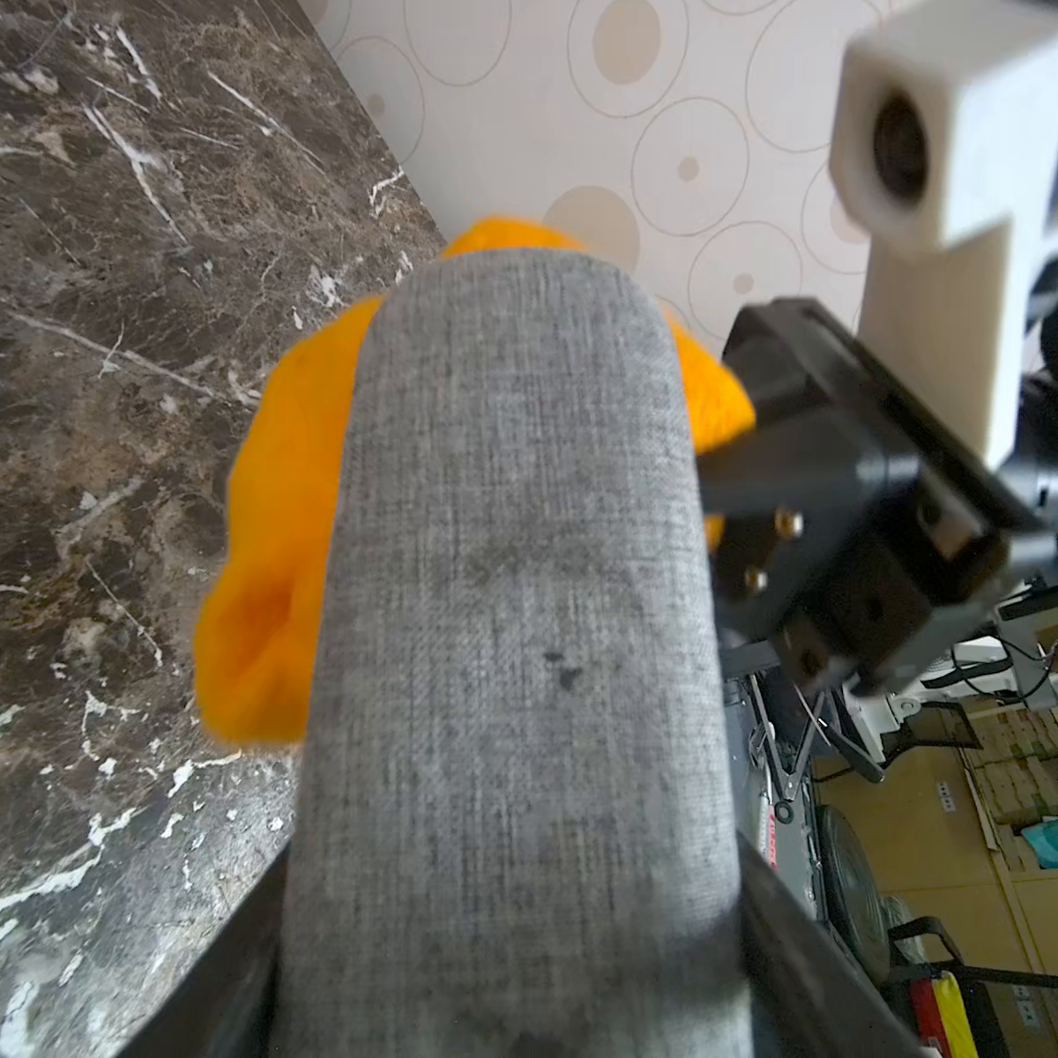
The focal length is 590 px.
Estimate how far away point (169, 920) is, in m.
0.205
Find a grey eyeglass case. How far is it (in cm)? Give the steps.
Location: (517, 594)
Opposite edges: (317, 653), (718, 653)
Size in pixels = 718 − 317 = 401 px
True size ≈ 5.6 cm
Depth = focal length × true size ÷ size in pixels = 590 × 5.6 ÷ 401 = 8.2 cm
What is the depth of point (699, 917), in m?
0.072
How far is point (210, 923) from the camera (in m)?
0.073
